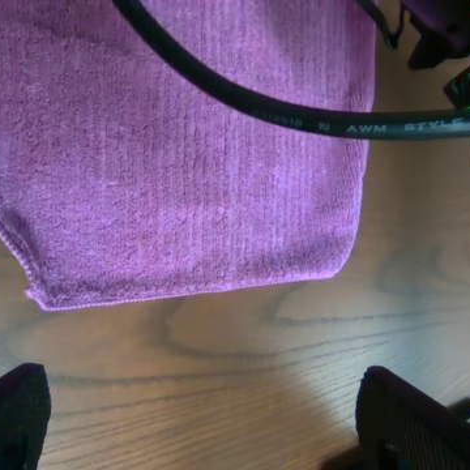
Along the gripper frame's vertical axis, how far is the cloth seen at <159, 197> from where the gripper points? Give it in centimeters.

You'd move 2.4 centimeters down.

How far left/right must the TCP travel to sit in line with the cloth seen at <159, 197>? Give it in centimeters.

It's 2.4 centimeters to the left.

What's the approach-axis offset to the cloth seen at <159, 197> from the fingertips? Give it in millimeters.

Approx. 181 millimeters.

